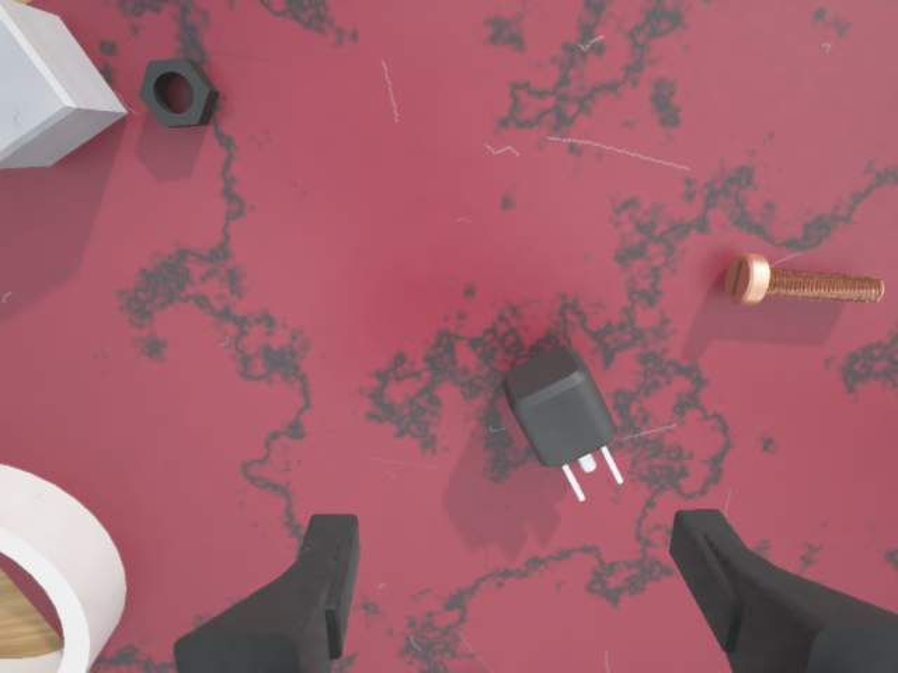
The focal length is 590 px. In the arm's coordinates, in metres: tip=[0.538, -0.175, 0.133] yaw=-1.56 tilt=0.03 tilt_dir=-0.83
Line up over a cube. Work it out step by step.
Cube: at (47, 90)
Spot straight below the gripper: (490, 424)
Error right in the picture ≈ -0.107 m
Error up in the picture ≈ 0.100 m
Picture right, in the arm's axes = (cos(yaw), sin(yaw)) = (cos(-1.56), sin(-1.56)) = (0.011, -1.000)
Picture up, in the arm's axes = (-sin(yaw), cos(yaw)) = (1.000, 0.011)
Move = error right × picture right + error up × picture up = -0.107 × (0.011, -1.000) + 0.100 × (1.000, 0.011) = (0.099, 0.108) m
Target = tip + move = (0.538, -0.175) + (0.099, 0.108) = (0.637, -0.067) m
Length of the move = √(0.099² + 0.108²) = 0.147 m
Lined up to begin with (within 0.02 m)? 0.147 ≥ 0.02, so no
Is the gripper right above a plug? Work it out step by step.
Plug: at (560, 411)
Spot straight below the gripper: (490, 424)
Error right in the picture ≈ 0.016 m
Error up in the picture ≈ 0.018 m
Picture right, in the arm's axes = (cos(yaw), sin(yaw)) = (cos(-1.56), sin(-1.56)) = (0.011, -1.000)
Picture up, in the arm's axes = (-sin(yaw), cos(yaw)) = (1.000, 0.011)
Move = error right × picture right + error up × picture up = 0.016 × (0.011, -1.000) + 0.018 × (1.000, 0.011) = (0.018, -0.016) m
Target = tip + move = (0.538, -0.175) + (0.018, -0.016) = (0.556, -0.191) m
Length of the move = √(0.018² + (-0.016)²) = 0.024 m
Lined up (within 0.02 m)? 0.024 ≥ 0.02, so no
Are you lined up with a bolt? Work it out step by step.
Bolt: at (761, 281)
Spot straight below the gripper: (490, 424)
Error right in the picture ≈ 0.075 m
Error up in the picture ≈ 0.051 m
Picture right, in the arm's axes = (cos(yaw), sin(yaw)) = (cos(-1.56), sin(-1.56)) = (0.011, -1.000)
Picture up, in the arm's axes = (-sin(yaw), cos(yaw)) = (1.000, 0.011)
Move = error right × picture right + error up × picture up = 0.075 × (0.011, -1.000) + 0.051 × (1.000, 0.011) = (0.052, -0.074) m
Target = tip + move = (0.538, -0.175) + (0.052, -0.074) = (0.590, -0.249) m
Length of the move = √(0.052² + (-0.074)²) = 0.090 m
Lined up (within 0.02 m)? 0.090 ≥ 0.02, so no
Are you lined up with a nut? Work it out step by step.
Nut: at (159, 93)
Spot straight below the gripper: (490, 424)
Error right in the picture ≈ -0.091 m
Error up in the picture ≈ 0.101 m
Picture right, in the arm's axes = (cos(yaw), sin(yaw)) = (cos(-1.56), sin(-1.56)) = (0.011, -1.000)
Picture up, in the arm's axes = (-sin(yaw), cos(yaw)) = (1.000, 0.011)
Move = error right × picture right + error up × picture up = -0.091 × (0.011, -1.000) + 0.101 × (1.000, 0.011) = (0.100, 0.092) m
Target = tip + move = (0.538, -0.175) + (0.100, 0.092) = (0.638, -0.083) m
Length of the move = √(0.100² + 0.092²) = 0.136 m
Lined up (within 0.02 m)? 0.136 ≥ 0.02, so no
